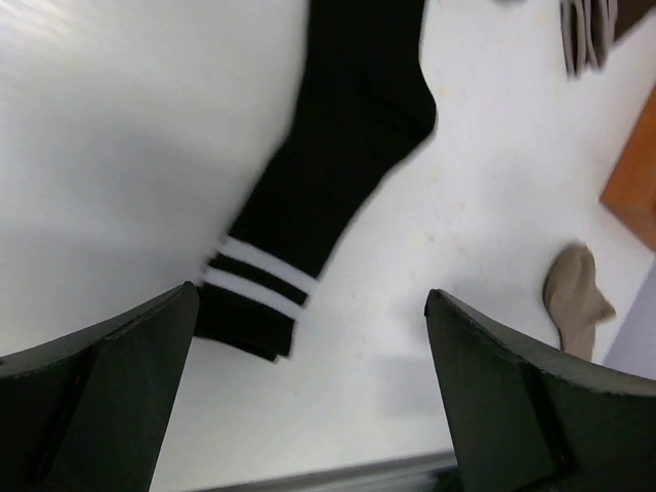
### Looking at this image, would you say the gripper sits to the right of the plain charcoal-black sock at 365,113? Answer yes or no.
no

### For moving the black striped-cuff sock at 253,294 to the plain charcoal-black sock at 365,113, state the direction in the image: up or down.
up

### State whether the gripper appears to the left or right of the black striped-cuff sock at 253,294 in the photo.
right

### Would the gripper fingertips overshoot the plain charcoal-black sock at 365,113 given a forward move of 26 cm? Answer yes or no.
yes

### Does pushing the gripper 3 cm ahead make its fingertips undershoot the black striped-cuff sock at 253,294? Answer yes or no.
yes

